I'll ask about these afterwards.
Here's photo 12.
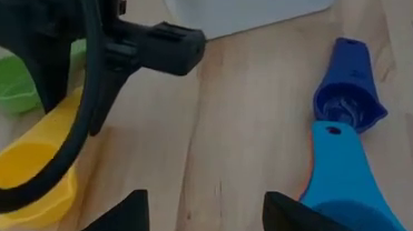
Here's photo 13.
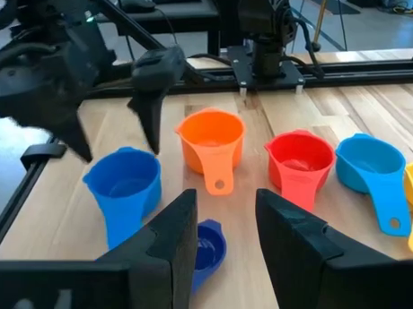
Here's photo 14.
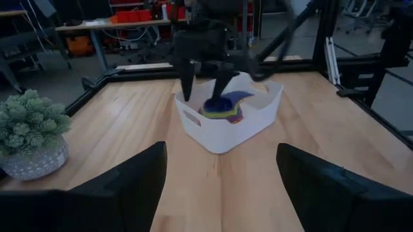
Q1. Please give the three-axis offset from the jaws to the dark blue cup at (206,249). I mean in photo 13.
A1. left: 0.9 centimetres / down: 13.6 centimetres / forward: 13.5 centimetres

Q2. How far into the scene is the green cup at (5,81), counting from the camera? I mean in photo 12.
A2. 35.1 centimetres

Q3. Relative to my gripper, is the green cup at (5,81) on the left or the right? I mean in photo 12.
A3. left

